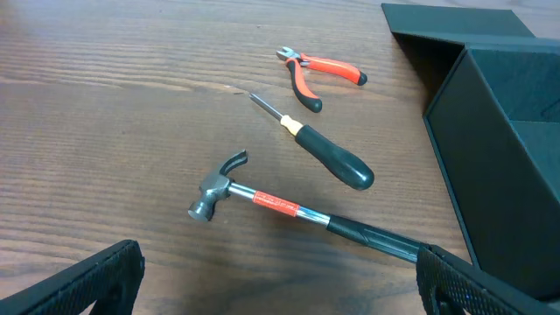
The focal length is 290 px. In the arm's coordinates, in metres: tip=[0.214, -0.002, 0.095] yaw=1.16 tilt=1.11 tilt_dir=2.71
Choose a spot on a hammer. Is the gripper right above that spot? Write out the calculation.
Hammer: pixel (219, 187)
Spot straight below the gripper: (275, 312)
Offset right in the image ≈ -0.044 m
Offset up in the image ≈ 0.082 m
Image right, in the arm's axes = (cos(yaw), sin(yaw)) = (cos(1.16), sin(1.16)) = (0.399, 0.917)
Image up, in the arm's axes = (-sin(yaw), cos(yaw)) = (-0.917, 0.399)
Move = offset right · image right + offset up · image up = -0.044 · (0.399, 0.917) + 0.082 · (-0.917, 0.399) = (-0.093, -0.008) m
Target = tip + move = (0.214, -0.002) + (-0.093, -0.008) = (0.121, -0.010) m
Distance to move = √((-0.093)² + (-0.008)²) = 0.093 m
Lined up (within 0.02 m)? 0.093 ≥ 0.02, so no
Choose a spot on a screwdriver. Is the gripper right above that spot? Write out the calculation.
Screwdriver: pixel (341, 162)
Spot straight below the gripper: (275, 312)
Offset right in the image ≈ 0.052 m
Offset up in the image ≈ 0.107 m
Image right, in the arm's axes = (cos(yaw), sin(yaw)) = (cos(1.16), sin(1.16)) = (0.399, 0.917)
Image up, in the arm's axes = (-sin(yaw), cos(yaw)) = (-0.917, 0.399)
Move = offset right · image right + offset up · image up = 0.052 · (0.399, 0.917) + 0.107 · (-0.917, 0.399) = (-0.077, 0.090) m
Target = tip + move = (0.214, -0.002) + (-0.077, 0.090) = (0.137, 0.088) m
Distance to move = √((-0.077)² + 0.090²) = 0.118 m
Lined up (within 0.02 m)? 0.118 ≥ 0.02, so no
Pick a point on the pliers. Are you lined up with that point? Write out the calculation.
Pliers: pixel (298, 60)
Spot straight below the gripper: (275, 312)
Offset right in the image ≈ 0.022 m
Offset up in the image ≈ 0.253 m
Image right, in the arm's axes = (cos(yaw), sin(yaw)) = (cos(1.16), sin(1.16)) = (0.399, 0.917)
Image up, in the arm's axes = (-sin(yaw), cos(yaw)) = (-0.917, 0.399)
Move = offset right · image right + offset up · image up = 0.022 · (0.399, 0.917) + 0.253 · (-0.917, 0.399) = (-0.223, 0.121) m
Target = tip + move = (0.214, -0.002) + (-0.223, 0.121) = (-0.009, 0.119) m
Distance to move = √((-0.223)² + 0.121²) = 0.254 m
Lined up (within 0.02 m)? 0.254 ≥ 0.02, so no
